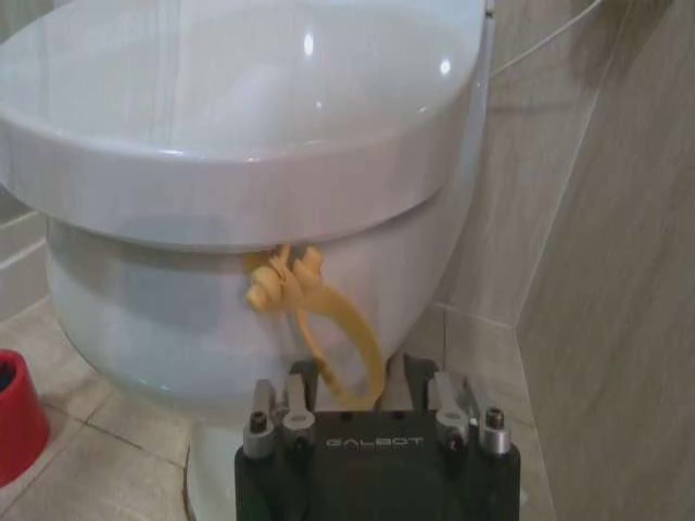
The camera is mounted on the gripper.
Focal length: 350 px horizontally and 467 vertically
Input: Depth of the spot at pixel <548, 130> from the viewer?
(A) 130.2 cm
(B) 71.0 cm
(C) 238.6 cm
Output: (B) 71.0 cm
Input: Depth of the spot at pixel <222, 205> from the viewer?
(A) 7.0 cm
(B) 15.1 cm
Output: (B) 15.1 cm
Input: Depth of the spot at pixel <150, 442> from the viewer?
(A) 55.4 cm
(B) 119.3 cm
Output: (A) 55.4 cm
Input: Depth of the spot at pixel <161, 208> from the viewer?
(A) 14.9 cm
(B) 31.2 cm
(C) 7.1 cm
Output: (A) 14.9 cm
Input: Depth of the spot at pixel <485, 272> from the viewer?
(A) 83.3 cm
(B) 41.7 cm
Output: (A) 83.3 cm
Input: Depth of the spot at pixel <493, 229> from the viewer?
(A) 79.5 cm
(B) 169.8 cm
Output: (A) 79.5 cm
